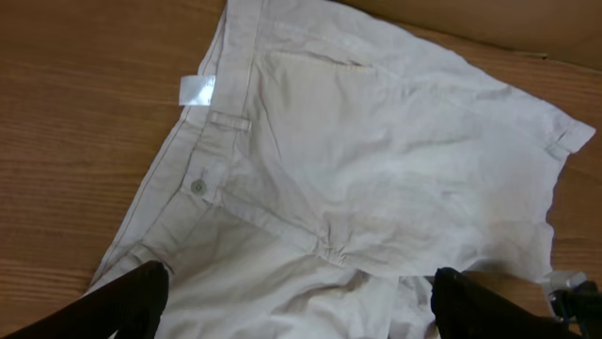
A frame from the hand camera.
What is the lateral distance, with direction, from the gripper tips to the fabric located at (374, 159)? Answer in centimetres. right by 9.7
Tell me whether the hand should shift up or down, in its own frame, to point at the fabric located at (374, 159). down
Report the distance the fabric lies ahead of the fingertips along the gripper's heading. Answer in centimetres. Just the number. 30.1
